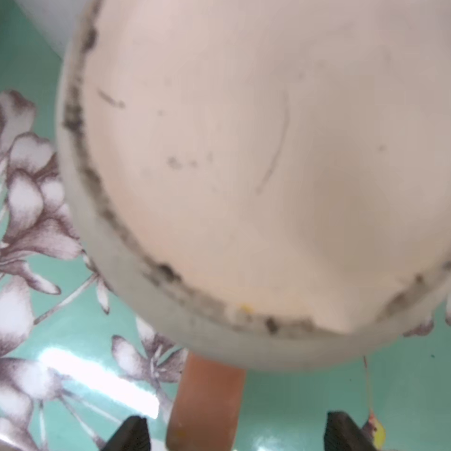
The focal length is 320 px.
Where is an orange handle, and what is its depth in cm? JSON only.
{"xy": [202, 428], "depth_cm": 8.0}
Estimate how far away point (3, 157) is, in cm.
14.0
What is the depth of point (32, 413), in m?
0.133
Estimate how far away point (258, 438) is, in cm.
13.5
